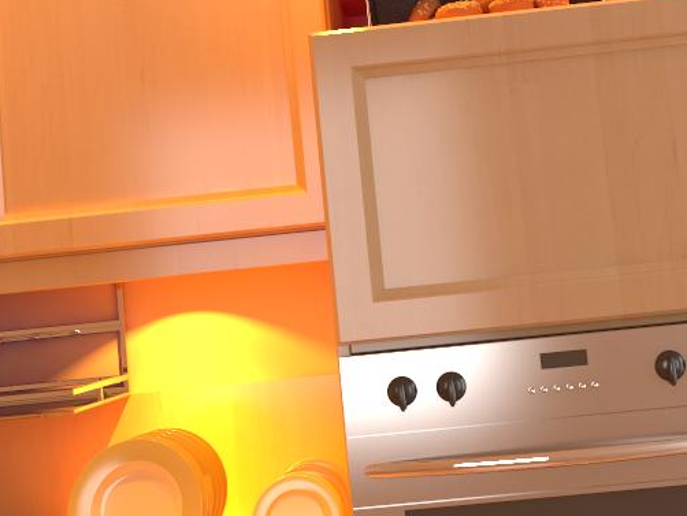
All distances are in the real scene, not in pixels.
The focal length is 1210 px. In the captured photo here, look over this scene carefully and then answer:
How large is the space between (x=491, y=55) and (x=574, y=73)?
11 cm

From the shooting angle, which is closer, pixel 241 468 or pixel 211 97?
pixel 211 97

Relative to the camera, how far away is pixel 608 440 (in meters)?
1.54

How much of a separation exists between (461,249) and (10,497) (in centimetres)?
109

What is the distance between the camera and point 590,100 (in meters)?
1.55

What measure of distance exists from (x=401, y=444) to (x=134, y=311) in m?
0.81

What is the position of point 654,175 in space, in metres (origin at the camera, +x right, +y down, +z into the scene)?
(0.40, -0.11, 1.54)

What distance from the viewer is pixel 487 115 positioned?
1571 mm

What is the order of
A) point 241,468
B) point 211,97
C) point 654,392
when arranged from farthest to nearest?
point 241,468
point 211,97
point 654,392

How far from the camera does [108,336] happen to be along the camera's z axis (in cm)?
223

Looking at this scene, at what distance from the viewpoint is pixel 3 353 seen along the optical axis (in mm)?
2256

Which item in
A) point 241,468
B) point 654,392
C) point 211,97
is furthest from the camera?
point 241,468

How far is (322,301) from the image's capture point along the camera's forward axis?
7.18 feet

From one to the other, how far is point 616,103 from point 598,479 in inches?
19.0

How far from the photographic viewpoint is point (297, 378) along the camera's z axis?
7.18ft

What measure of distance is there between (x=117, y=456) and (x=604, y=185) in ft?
2.77

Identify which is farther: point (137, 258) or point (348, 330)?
point (137, 258)

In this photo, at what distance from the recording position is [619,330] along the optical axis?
1.54m

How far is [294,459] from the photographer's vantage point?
219cm

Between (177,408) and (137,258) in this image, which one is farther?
(177,408)

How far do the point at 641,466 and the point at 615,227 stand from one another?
302mm

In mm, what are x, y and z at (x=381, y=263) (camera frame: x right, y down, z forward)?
(49, 7, 1582)

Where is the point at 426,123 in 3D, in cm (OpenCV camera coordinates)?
(11, -18, 158)
